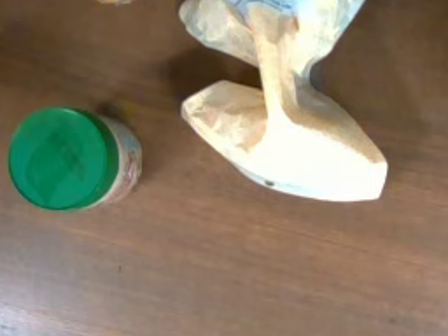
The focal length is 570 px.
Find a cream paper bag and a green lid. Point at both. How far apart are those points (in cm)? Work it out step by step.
Cream paper bag: at (273, 18), depth ~ 36.3 cm
Green lid: at (63, 144), depth ~ 35.4 cm
Difference in the image plane ~ 15.4 cm
Depth difference = 36.3 - 35.4 = 0.9 cm
Distance = sqrt(difference in the image plane**2 + depth difference**2) = sqrt(15.4**2 + 0.9**2) = 15.4 cm
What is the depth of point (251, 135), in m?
0.361
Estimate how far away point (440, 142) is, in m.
0.416
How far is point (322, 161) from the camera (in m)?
0.368
